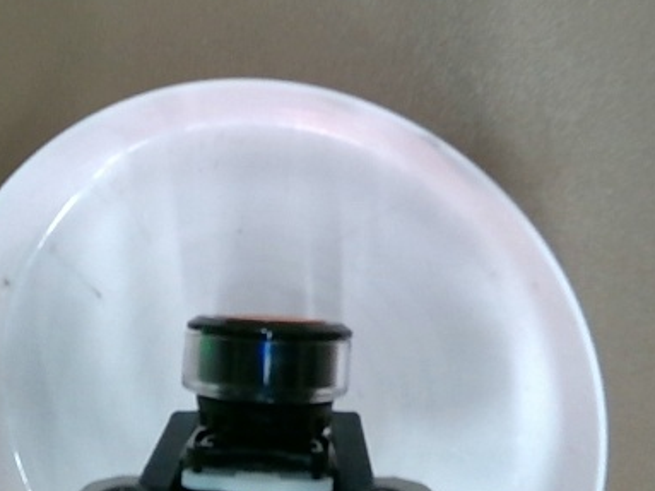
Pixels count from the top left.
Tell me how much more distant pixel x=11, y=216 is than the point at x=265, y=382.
Around 0.048 meters.

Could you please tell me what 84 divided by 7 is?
84 divided by 7 is 12.

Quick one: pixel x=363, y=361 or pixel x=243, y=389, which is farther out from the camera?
Pixel x=363, y=361.

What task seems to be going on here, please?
Possibly reaching towards a plate

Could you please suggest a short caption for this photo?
Gripper above a white plate

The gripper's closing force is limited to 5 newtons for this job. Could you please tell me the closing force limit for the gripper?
The closing force limit is 5 newtons.

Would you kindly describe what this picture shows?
A black gripper-like device with a clear-ringed round tip is seen over a shiny, round white plate on a plain brownish surface.

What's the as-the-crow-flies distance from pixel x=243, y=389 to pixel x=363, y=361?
Around 0.056 meters.

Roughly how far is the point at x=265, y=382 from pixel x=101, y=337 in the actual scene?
Around 0.079 meters.

